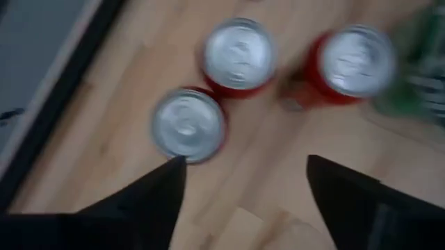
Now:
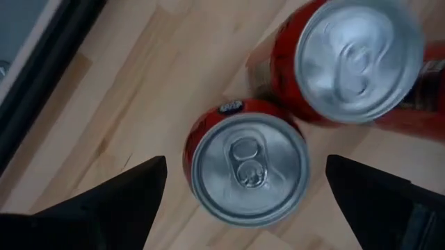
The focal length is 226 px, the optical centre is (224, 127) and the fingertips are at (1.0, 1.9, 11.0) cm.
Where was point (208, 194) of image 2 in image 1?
[163, 144]
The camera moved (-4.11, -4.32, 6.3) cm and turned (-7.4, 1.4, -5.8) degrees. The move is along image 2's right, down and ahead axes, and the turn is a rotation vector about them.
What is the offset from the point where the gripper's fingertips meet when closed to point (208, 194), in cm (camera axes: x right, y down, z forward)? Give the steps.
Same point in image 1: (163, 144)
Lens distortion: small
Corrected for the turn = (163, 144) rotated by (7.4, -1.4, 5.8) degrees = (157, 108)
Disparity in y = 108 - 194 = -86 px
Pixels from centre = 108 - 127 = -19 px
Depth = (focal length * move down - pixels from centre * move ahead) / disparity = (226 * (-4.32) - (-19) * 6.3) / (-86) = (-976.32 - (-119.7)) / (-86) = -856.62 / (-86) = 10.0 cm
Right of the camera = (x - centre x) * depth / focal length = (208 - 224) * 10.0 / 226 = -0.7 cm
Down from the camera = (y - centre y) * depth / focal length = (194 - 127) * 10.0 / 226 = 3.0 cm
From the fingertips = (right, down, depth) - fingertips = (-0.7, 3.0, 10.0) - (1.0, 1.9, 11.0) = (-1.7, 1.1, -1.0) cm
If I closed now, would that point be between the fingertips? yes
